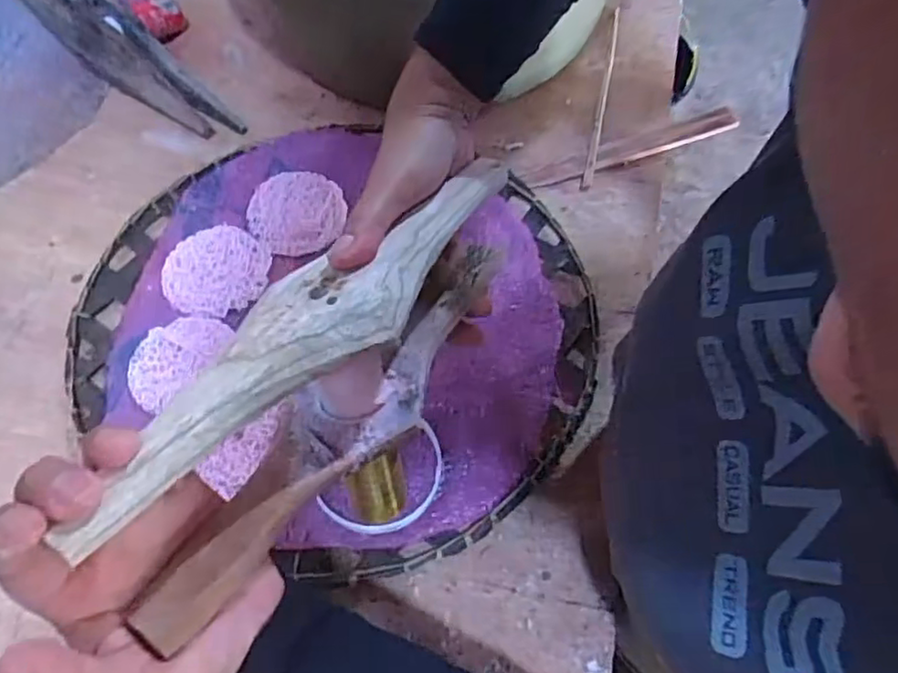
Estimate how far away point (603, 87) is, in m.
0.61
